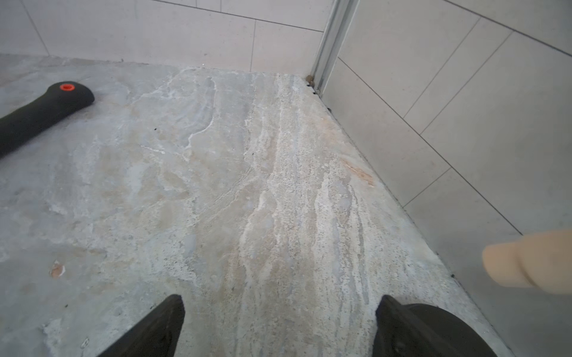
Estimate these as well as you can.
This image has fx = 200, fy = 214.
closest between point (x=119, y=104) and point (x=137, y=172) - point (x=137, y=172)
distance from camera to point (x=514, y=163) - 0.211 m
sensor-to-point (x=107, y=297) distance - 0.141 m
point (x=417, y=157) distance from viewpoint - 0.300 m
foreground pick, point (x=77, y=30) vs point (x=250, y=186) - point (x=250, y=186)
